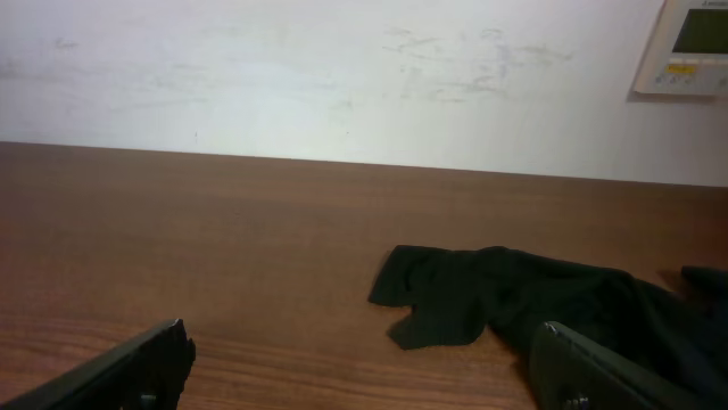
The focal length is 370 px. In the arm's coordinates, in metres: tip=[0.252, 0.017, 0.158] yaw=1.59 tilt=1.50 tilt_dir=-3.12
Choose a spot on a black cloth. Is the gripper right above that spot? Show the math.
Black cloth: pixel (506, 289)
Going straight down, the gripper lands: below the image
Error right in the image ≈ 0.136 m
Error up in the image ≈ 0.193 m
Image right, in the arm's axes = (cos(yaw), sin(yaw)) = (cos(1.59), sin(1.59)) = (-0.019, 1.000)
Image up, in the arm's axes = (-sin(yaw), cos(yaw)) = (-1.000, -0.019)
Move = error right × image right + error up × image up = 0.136 × (-0.019, 1.000) + 0.193 × (-1.000, -0.019) = (-0.196, 0.132) m
Target = tip + move = (0.252, 0.017) + (-0.196, 0.132) = (0.056, 0.149) m
Distance to move = √((-0.196)² + 0.132²) = 0.236 m
Lined up (within 0.02 m)? 0.236 ≥ 0.02, so no
